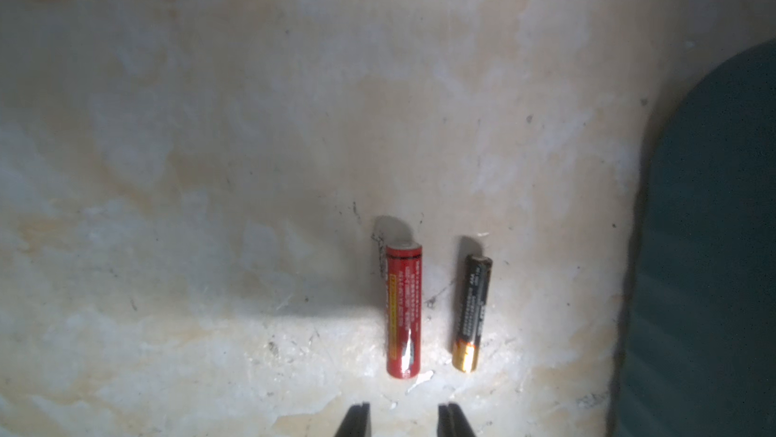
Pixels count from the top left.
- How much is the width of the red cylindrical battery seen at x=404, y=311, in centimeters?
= 1.3
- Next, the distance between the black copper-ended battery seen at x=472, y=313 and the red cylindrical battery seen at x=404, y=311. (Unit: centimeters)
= 2.6
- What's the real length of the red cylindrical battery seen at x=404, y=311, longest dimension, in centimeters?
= 4.7
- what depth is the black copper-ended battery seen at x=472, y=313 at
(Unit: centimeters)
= 11.9
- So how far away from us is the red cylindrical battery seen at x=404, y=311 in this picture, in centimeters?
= 11.3
